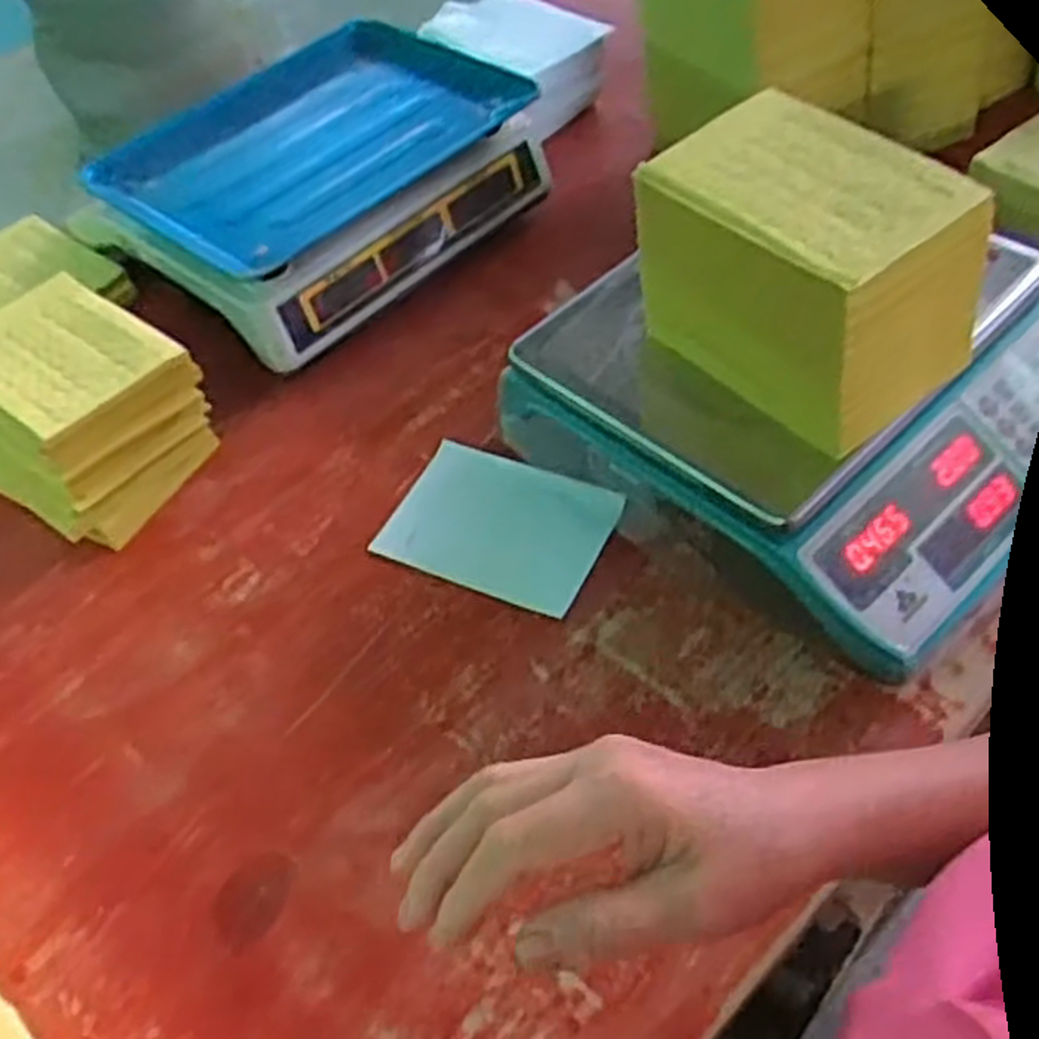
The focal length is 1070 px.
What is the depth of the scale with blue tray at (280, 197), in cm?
95.6
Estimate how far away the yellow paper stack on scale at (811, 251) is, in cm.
64.5
